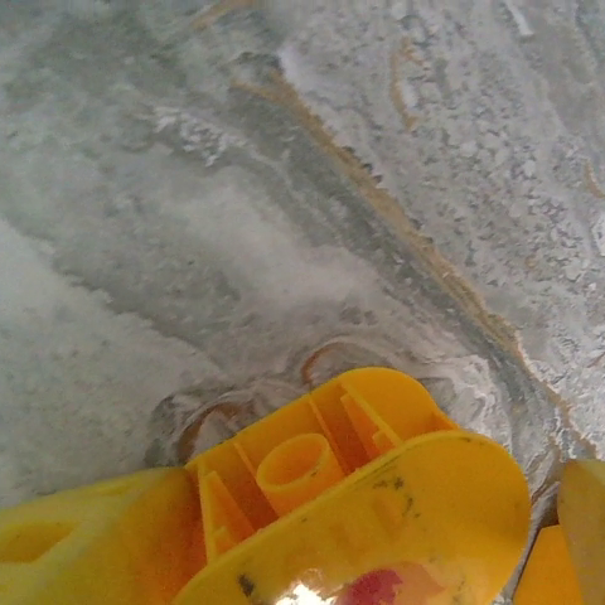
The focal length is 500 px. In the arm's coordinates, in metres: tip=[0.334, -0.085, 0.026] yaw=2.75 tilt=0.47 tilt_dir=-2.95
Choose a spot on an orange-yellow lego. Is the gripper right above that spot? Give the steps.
Orange-yellow lego: pixel (300, 470)
Where the gripper would land: (369, 489)
Gap right in the image ≈ -0.014 m
Gap up in the image ≈ 0.010 m
Image right, in the arm's axes = (cos(yaw), sin(yaw)) = (cos(2.75), sin(2.75)) = (-0.924, 0.382)
Image up, in the arm's axes = (-sin(yaw), cos(yaw)) = (-0.382, -0.924)
Move = gap right * image right + gap up * image up = -0.014 * (-0.924, 0.382) + 0.010 * (-0.382, -0.924) = (0.009, -0.015) m
Target = tip + move = (0.334, -0.085) + (0.009, -0.015) = (0.343, -0.100) m
Length of the move = sqrt(0.009^2 + (-0.015)^2) = 0.017 m
Lined up (within 0.02 m)? 0.017 < 0.02, so yes
